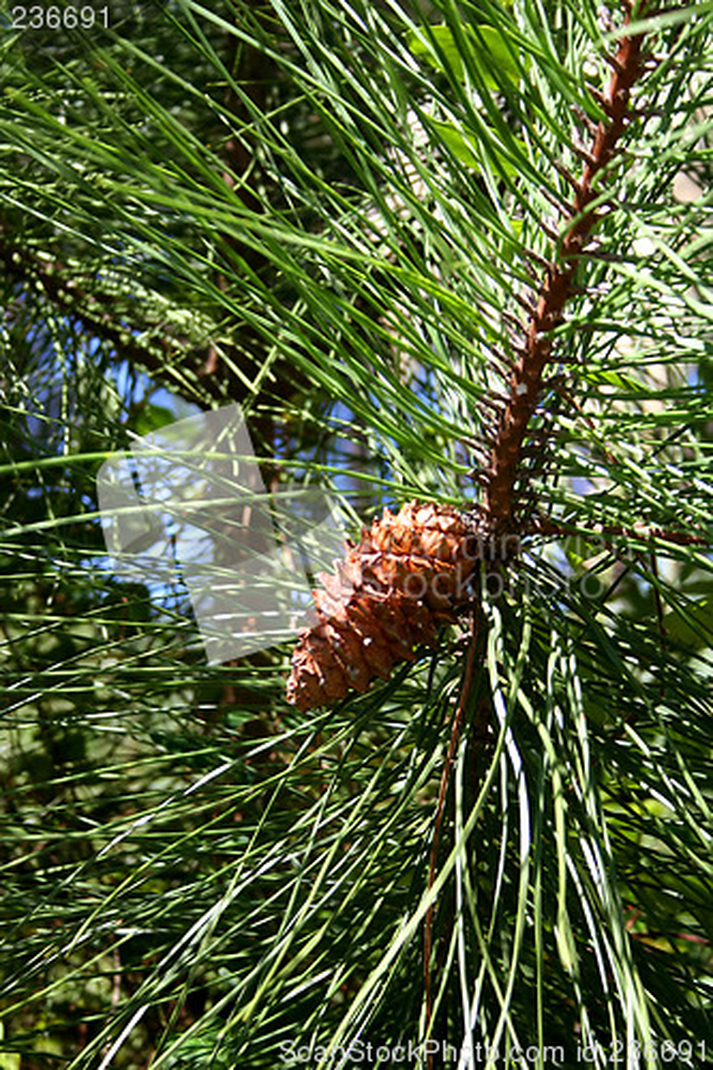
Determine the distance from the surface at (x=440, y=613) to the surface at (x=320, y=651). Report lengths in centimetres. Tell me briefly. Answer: Estimated: 5 centimeters.
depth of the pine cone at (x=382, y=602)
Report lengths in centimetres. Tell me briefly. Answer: Depth: 68 centimeters.
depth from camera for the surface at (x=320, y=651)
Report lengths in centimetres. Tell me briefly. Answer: 69 centimeters or so.
